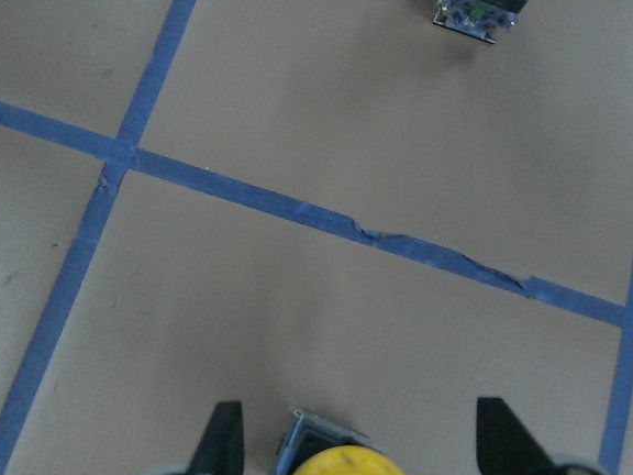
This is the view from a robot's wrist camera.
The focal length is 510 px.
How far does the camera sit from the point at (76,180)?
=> 0.217 metres
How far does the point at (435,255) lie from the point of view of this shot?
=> 0.225 metres
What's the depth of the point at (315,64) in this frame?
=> 0.236 metres
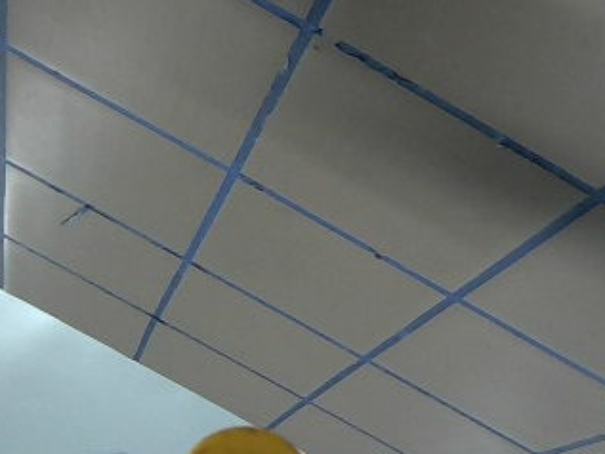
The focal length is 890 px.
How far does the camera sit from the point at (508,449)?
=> 1.105 metres
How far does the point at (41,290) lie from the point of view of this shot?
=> 1.362 metres
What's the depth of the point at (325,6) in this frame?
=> 0.585 metres
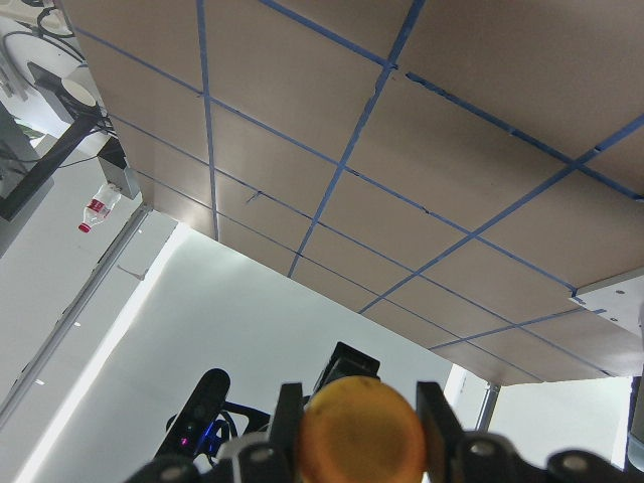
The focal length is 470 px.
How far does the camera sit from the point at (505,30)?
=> 0.427 metres
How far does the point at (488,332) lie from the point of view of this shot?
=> 1.096 metres
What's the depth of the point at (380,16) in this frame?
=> 0.474 metres
